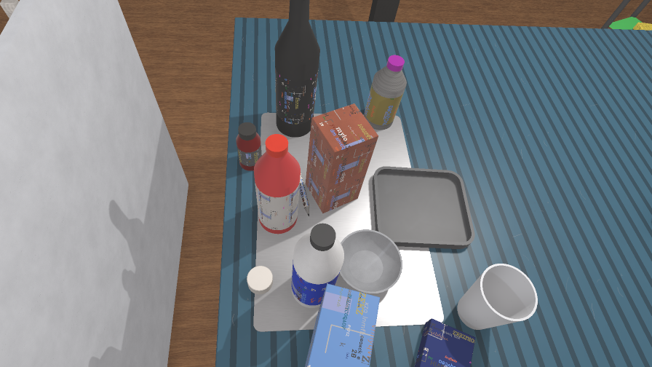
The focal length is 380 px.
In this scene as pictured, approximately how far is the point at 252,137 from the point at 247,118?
0.153 meters

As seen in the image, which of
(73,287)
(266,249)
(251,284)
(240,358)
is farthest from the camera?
(73,287)

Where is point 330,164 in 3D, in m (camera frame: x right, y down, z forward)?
(0.006, -0.029, 0.564)

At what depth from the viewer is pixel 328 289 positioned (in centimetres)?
46.0

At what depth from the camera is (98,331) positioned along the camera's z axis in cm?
77.2

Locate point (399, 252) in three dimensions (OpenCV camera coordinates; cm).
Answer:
(12.0, 11.3, 62.4)

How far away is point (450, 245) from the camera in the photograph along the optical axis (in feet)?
2.162

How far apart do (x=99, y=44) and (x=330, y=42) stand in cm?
51.4

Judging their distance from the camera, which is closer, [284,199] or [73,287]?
[284,199]

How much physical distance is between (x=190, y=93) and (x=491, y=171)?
5.087 ft

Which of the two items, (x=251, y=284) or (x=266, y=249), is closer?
(x=251, y=284)

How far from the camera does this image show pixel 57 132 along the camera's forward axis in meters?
0.645

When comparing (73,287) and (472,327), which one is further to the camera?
(73,287)

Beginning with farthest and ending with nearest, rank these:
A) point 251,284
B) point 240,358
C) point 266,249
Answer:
point 266,249 > point 251,284 > point 240,358

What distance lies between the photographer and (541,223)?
28.36 inches

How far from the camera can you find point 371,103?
76.2cm

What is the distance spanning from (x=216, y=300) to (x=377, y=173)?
91.4 cm

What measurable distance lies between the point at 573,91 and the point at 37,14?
1.116m

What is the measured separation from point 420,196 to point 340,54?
42.1 cm

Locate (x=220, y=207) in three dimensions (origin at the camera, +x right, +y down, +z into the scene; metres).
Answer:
(-0.434, 0.097, 1.560)

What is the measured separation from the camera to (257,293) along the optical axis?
1.940ft

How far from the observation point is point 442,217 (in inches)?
27.65

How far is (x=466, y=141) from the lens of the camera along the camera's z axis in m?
0.814
